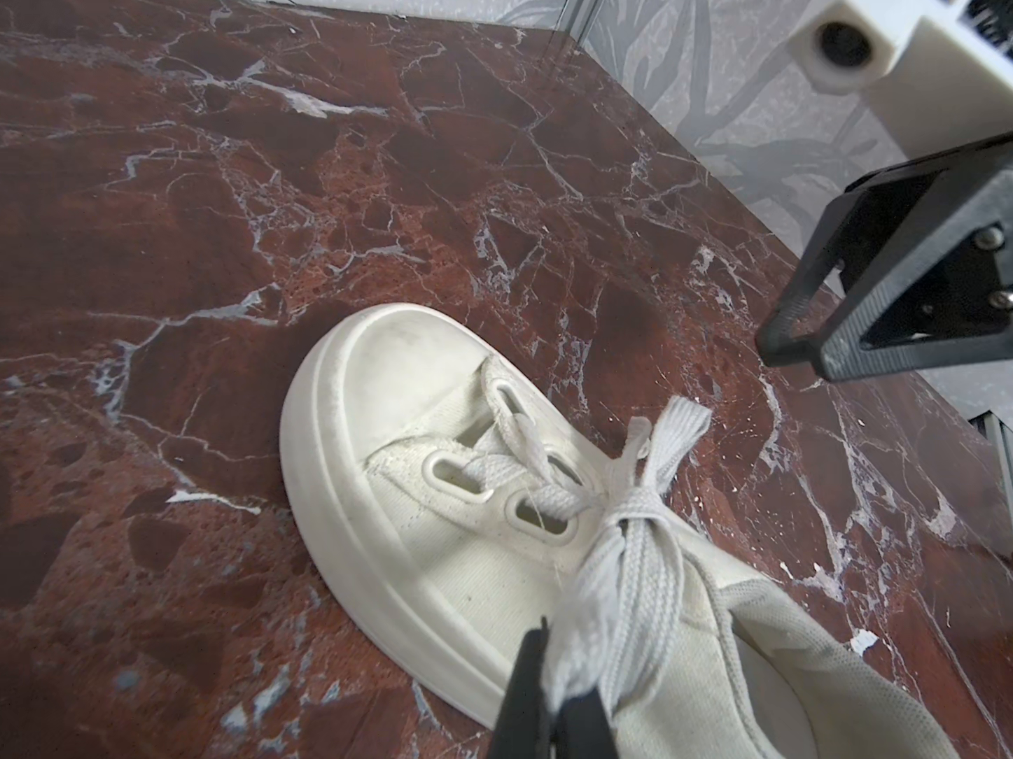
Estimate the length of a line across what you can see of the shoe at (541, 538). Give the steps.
Physical size ~ 22.8 cm
Edges: (284, 407), (955, 751)
Size in pixels = sqrt((955 - 284)**2 + (751 - 407)**2) = 754 px
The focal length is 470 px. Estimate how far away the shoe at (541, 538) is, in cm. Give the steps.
Depth = focal length * physical size / size in pixels = 470 * 22.8 / 754 = 14.2 cm
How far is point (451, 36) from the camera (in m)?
0.441
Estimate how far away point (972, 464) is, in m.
0.486
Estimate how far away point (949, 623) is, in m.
0.322
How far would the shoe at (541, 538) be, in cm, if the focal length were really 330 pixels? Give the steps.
Depth = focal length * physical size / size in pixels = 330 * 22.8 / 754 = 10.0 cm
